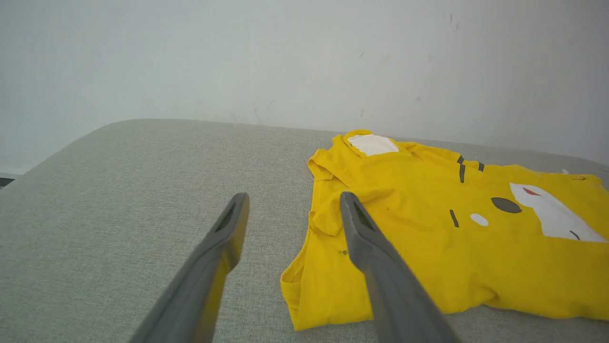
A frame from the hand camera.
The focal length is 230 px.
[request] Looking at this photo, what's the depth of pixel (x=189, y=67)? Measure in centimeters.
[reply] about 56 cm
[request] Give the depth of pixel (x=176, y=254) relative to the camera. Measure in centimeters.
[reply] about 20 cm
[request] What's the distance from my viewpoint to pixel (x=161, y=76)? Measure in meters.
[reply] about 0.57 m
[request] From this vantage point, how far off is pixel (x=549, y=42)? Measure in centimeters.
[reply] about 47 cm
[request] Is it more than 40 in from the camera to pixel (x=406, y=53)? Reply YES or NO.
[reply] NO
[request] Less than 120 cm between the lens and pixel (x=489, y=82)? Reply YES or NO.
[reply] YES
